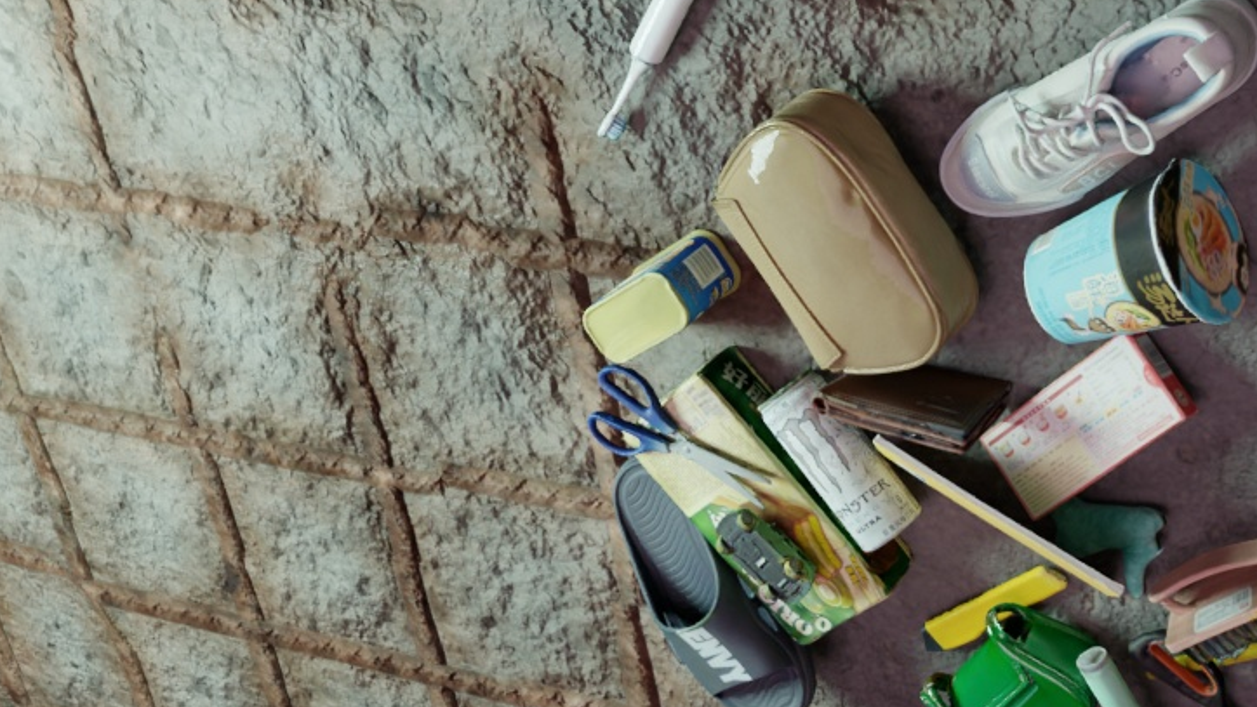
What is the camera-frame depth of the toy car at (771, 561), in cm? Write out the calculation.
Opposite edges: (722, 517), (807, 592)
Physical span across the line of sight ≈ 9.0 cm
Span in the image = √((807 − 722)² + (592 − 517)²) = 113 px
Focal length ≈ 1600 px
Depth = focal length × physical span / span in the image = 1600 × 9.0 / 113 = 127.4 cm
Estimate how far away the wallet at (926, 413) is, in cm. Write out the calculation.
Opposite edges: (826, 384), (997, 420)
Physical span across the line of sight ≈ 13.0 cm
Span in the image = √((997 − 826)² + (420 − 384)²) = 175 px
Depth = focal length × physical span / span in the image = 1600 × 13.0 / 175 = 118.9 cm
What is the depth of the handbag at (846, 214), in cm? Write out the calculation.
Opposite edges: (768, 118), (929, 362)
Physical span across the line of sight ≈ 21.0 cm
Span in the image = √((929 − 768)² + (362 − 118)²) = 292 px
Depth = focal length × physical span / span in the image = 1600 × 21.0 / 292 = 115.1 cm
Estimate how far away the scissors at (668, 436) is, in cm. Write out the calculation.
Opposite edges: (597, 375), (766, 506)
Physical span across the line of sight ≈ 17.1 cm
Span in the image = √((766 − 597)² + (506 − 375)²) = 214 px
Depth = focal length × physical span / span in the image = 1600 × 17.1 / 214 = 127.9 cm
